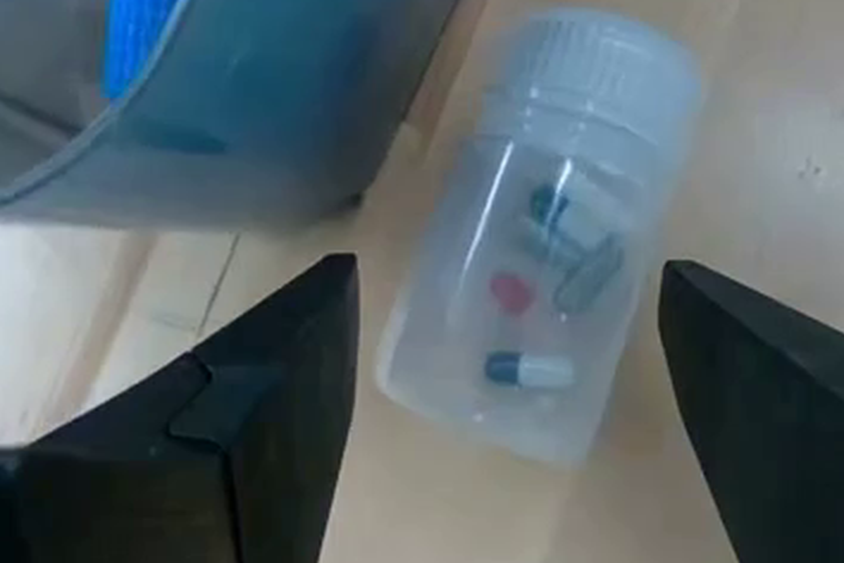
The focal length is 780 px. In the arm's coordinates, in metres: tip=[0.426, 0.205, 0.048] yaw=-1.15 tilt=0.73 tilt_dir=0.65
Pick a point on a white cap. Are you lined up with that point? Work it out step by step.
White cap: pixel (594, 65)
Going straight down, the gripper lands at: (516, 315)
Offset right in the picture: about 0.014 m
Offset up in the picture: about 0.034 m
Picture right, in the arm's axes = (cos(yaw), sin(yaw)) = (cos(-1.15), sin(-1.15)) = (0.408, -0.913)
Picture up, in the arm's axes = (-sin(yaw), cos(yaw)) = (0.913, 0.408)
Move = offset right * picture right + offset up * picture up = 0.014 * (0.408, -0.913) + 0.034 * (0.913, 0.408) = (0.037, 0.001) m
Target = tip + move = (0.426, 0.205) + (0.037, 0.001) = (0.463, 0.206) m
Distance to move = sqrt(0.037^2 + 0.001^2) = 0.037 m
Lined up (within 0.02 m)? 0.037 >= 0.02, so no
